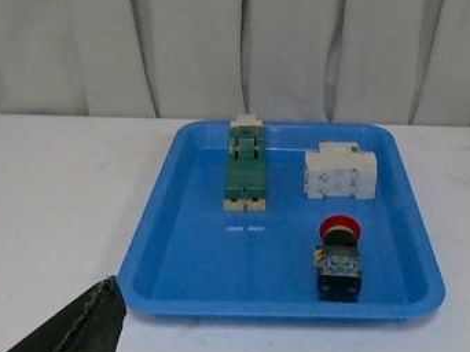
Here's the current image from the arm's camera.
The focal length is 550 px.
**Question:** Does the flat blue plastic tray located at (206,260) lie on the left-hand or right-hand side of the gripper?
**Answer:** left

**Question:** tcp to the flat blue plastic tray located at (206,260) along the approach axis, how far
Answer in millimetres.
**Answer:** 324 mm

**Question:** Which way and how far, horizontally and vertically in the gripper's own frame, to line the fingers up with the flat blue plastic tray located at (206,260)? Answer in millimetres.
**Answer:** left: 83 mm, then down: 259 mm

